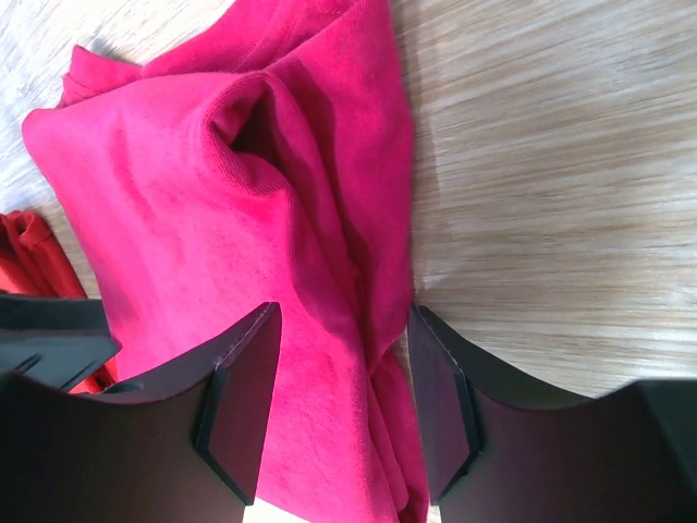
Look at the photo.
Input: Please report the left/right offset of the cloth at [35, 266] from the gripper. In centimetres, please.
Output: Left by 25.5 centimetres.
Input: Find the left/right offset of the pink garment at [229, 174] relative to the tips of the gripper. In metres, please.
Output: Left by 0.038 metres.
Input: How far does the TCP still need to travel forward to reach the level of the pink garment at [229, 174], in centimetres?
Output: 3.1 centimetres.
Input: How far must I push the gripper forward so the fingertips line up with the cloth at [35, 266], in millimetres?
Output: 134 millimetres.
